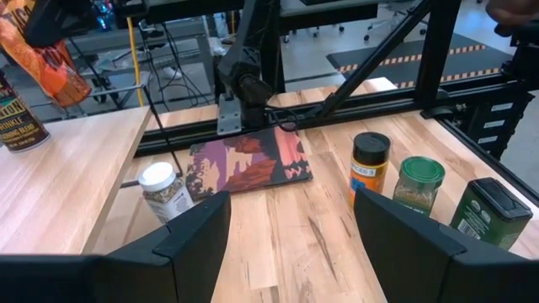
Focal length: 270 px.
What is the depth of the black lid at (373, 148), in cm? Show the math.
True size ≈ 4.0 cm
Opposite edges: (354, 147), (388, 150)
Size in the image = √((388 − 354)² + (150 − 147)²) = 34 px
Depth = focal length × true size / size in the image = 270 × 4.0 / 34 = 31.8 cm
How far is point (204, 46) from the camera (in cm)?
204.2
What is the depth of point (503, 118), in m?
0.600
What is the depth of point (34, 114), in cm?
35.9
